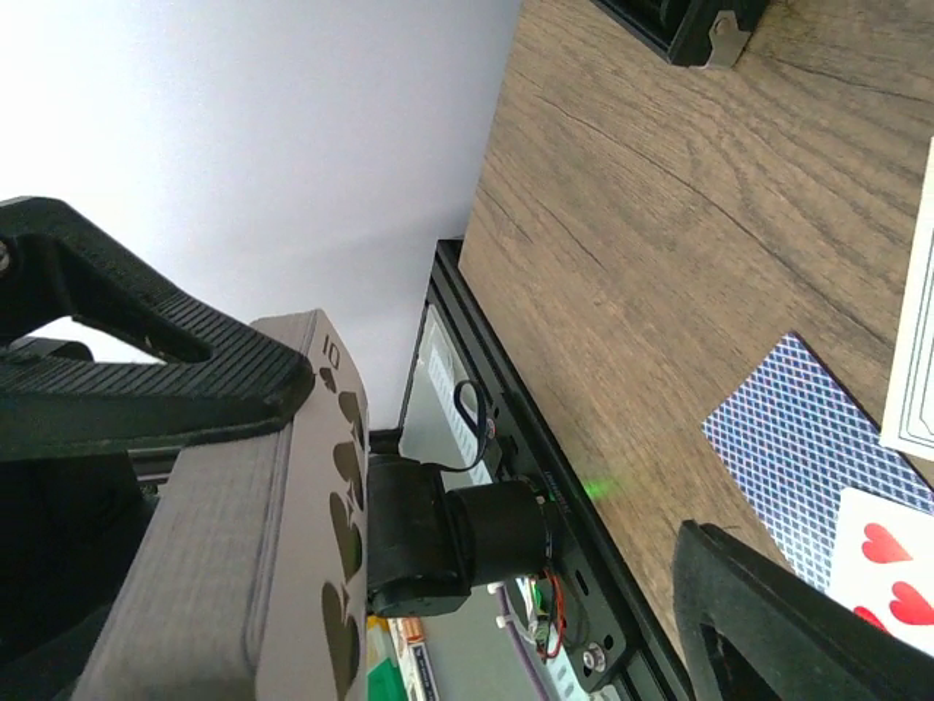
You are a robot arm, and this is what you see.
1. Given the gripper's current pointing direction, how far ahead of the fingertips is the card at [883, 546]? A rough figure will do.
0.07 m
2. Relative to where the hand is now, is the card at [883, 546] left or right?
Right
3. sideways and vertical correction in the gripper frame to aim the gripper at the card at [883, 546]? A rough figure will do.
Right: 0.14 m / down: 0.07 m
